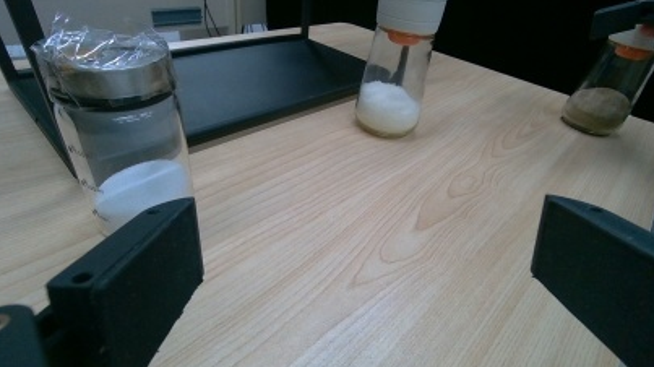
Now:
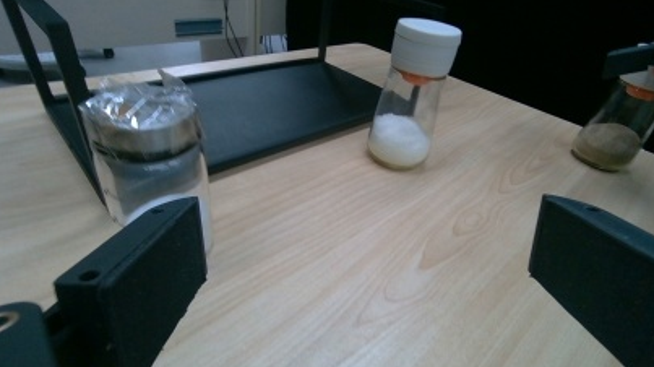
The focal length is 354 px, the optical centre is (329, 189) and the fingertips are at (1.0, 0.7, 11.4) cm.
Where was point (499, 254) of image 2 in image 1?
[495, 214]
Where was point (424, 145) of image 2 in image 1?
[414, 110]
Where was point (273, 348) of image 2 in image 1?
[263, 312]
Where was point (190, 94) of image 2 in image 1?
[161, 40]
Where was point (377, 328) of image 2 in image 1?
[374, 289]
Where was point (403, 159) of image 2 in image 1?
[393, 126]
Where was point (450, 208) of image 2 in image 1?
[443, 172]
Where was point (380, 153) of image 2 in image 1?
[369, 120]
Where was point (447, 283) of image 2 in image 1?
[444, 243]
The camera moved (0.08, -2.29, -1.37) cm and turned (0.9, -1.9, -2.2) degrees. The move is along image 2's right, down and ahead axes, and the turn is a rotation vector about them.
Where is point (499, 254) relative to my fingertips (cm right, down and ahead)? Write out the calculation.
Match in image 1: (495, 214)
Lens distortion: small
Without the rotation = (495, 214) rotated by (-0.9, 1.9, 2.2) degrees = (509, 227)
Parallax in y = 227 - 254 = -27 px
Pixels from centre = 227 - 189 = 38 px
Depth = (focal length * move down - pixels from centre * move ahead) / parallax = (354 * (-2.29) - 38 * (-1.37)) / (-27) = (-810.66 - (-52.06)) / (-27) = -758.6 / (-27) = 28.1 cm
Right of the camera = (x - centre x) * depth / focal length = (499 - 329) * 28.1 / 354 = 13.5 cm
Down from the camera = (y - centre y) * depth / focal length = (254 - 189) * 28.1 / 354 = 5.2 cm
From the fingertips = (right, down, depth) - fingertips = (13.5, 5.2, 28.1) - (1.0, 0.7, 11.4) = (12.5, 4.5, 16.7) cm
Would the fingertips close on that exact spot? no
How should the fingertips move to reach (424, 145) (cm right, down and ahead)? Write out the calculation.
Match in image 1: (414, 110)
Lens distortion: small
Without the rotation = (414, 110) rotated by (-0.9, 1.9, 2.2) degrees = (429, 119)
Parallax in y = 119 - 145 = -26 px
Pixels from centre = 119 - 189 = -70 px
Depth = (focal length * move down - pixels from centre * move ahead) / parallax = (354 * (-2.29) - (-70) * (-1.37)) / (-26) = (-810.66 - 95.9) / (-26) = -906.56 / (-26) = 34.9 cm
Right of the camera = (x - centre x) * depth / focal length = (424 - 329) * 34.9 / 354 = 9.4 cm
Down from the camera = (y - centre y) * depth / focal length = (145 - 189) * 34.9 / 354 = -4.3 cm
From the fingertips = (right, down, depth) - fingertips = (9.4, -4.3, 34.9) - (1.0, 0.7, 11.4) = (8.4, -5.0, 23.5) cm
Would the fingertips close on that exact spot? no
